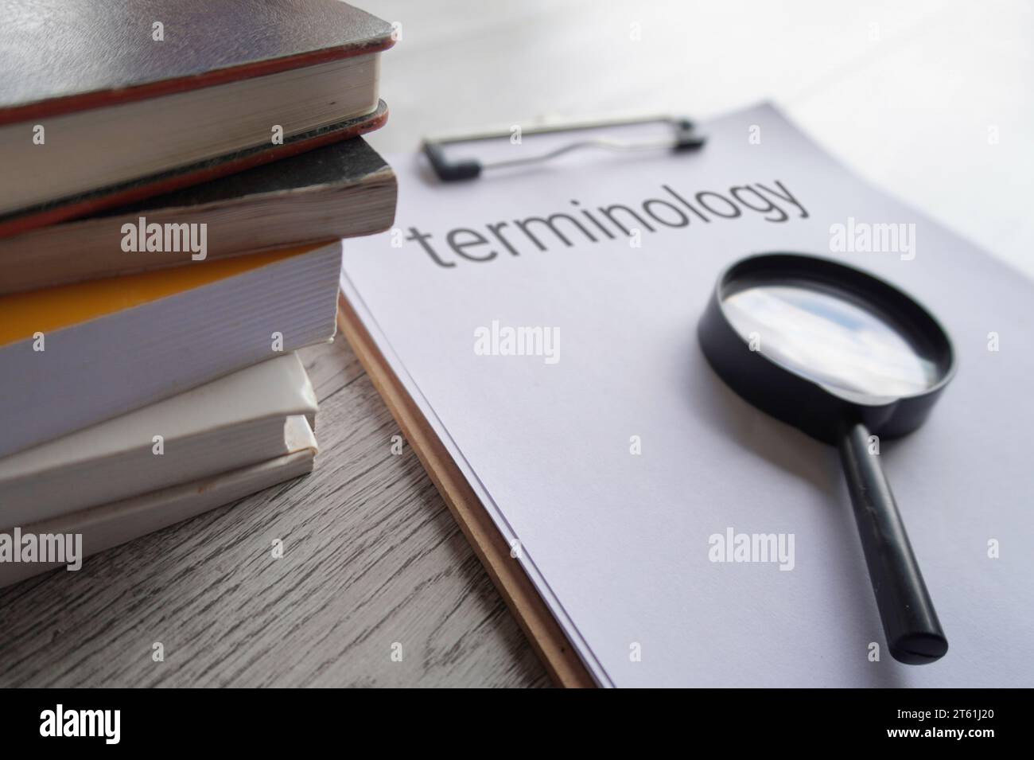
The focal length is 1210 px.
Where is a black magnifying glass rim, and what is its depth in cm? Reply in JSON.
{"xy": [809, 390], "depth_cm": 37.1}
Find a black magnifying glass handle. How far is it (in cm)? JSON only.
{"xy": [889, 555], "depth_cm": 33.2}
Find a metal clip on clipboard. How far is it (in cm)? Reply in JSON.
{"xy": [479, 165], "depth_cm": 47.9}
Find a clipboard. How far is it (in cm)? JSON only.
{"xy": [420, 425], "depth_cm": 37.6}
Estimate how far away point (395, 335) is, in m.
0.400
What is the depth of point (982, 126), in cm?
62.2
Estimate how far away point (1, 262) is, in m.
0.300
